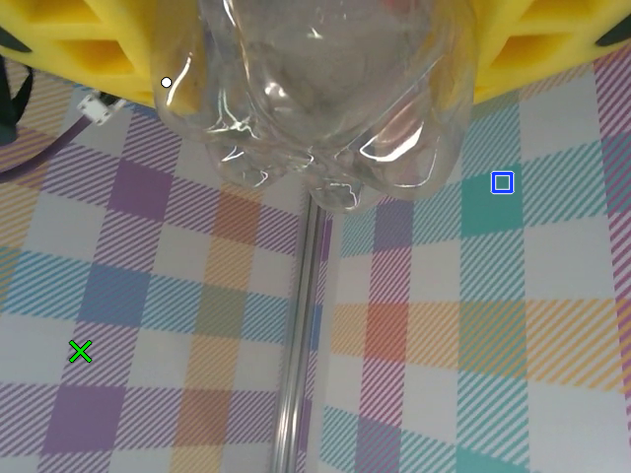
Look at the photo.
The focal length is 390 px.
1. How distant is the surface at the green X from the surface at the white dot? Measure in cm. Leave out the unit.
61.1
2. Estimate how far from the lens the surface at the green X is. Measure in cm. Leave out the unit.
55.6
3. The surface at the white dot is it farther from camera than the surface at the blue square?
no
